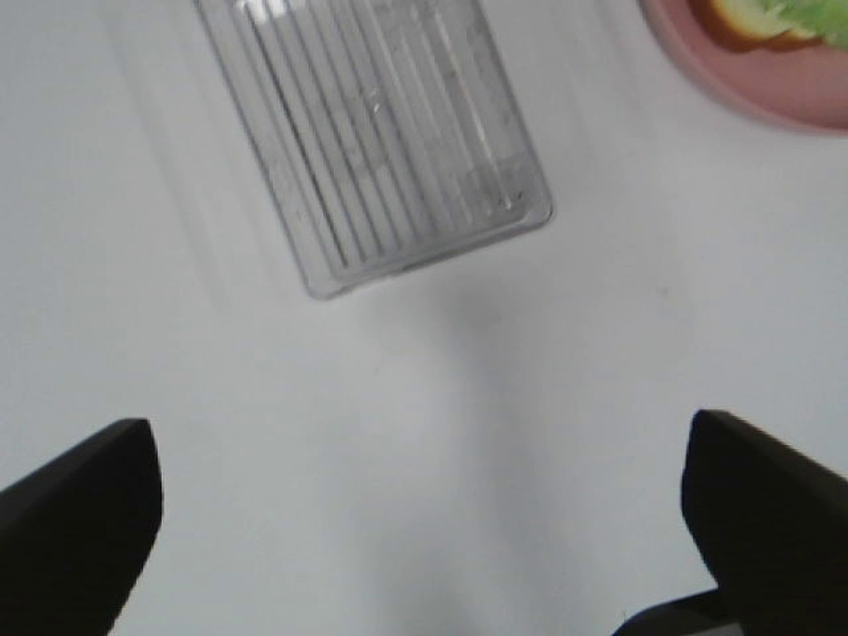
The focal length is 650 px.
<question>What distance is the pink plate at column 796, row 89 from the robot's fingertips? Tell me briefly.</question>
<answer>Something like 33.4 cm.</answer>
